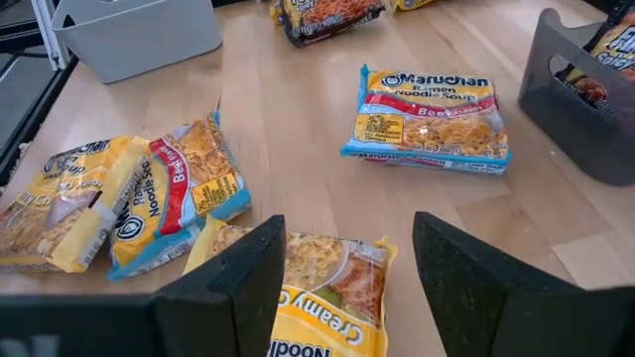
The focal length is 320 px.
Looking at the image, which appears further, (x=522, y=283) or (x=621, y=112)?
(x=621, y=112)

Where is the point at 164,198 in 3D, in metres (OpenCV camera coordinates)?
(-0.122, 0.017, 0.258)

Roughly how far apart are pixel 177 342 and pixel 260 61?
1.390 ft

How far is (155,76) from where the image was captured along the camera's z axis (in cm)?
43.7

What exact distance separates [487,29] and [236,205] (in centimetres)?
37.3

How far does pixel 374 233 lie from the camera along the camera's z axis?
0.806 feet

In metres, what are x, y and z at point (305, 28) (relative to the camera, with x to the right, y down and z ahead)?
(-0.016, -0.191, 0.414)

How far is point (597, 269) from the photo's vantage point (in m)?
0.21

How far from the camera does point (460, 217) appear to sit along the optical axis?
245 mm

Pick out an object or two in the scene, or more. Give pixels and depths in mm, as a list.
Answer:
- dark bin [587,94]: 234 mm

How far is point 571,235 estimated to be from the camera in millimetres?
224

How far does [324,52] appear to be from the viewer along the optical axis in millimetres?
416

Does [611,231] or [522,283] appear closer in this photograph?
[522,283]

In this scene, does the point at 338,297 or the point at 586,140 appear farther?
the point at 586,140

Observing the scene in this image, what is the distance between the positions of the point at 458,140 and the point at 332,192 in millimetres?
108

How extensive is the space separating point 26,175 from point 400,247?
39.3 centimetres

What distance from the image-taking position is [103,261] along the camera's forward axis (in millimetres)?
263

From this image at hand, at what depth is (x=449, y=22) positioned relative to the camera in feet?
1.38
